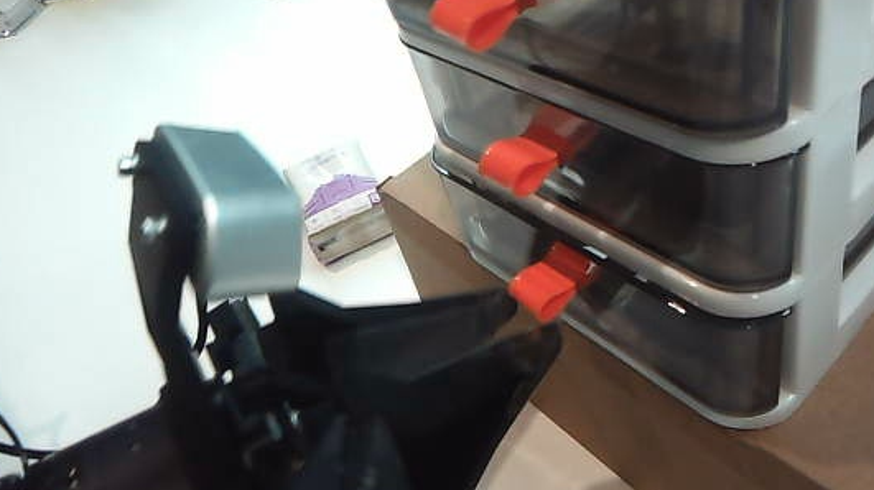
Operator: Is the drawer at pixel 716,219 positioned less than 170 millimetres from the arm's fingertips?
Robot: Yes.
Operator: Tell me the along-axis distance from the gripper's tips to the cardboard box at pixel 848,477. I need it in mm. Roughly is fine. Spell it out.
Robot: Sixty-five millimetres.
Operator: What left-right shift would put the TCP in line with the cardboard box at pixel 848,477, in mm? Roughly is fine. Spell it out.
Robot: One hundred seventeen millimetres right.
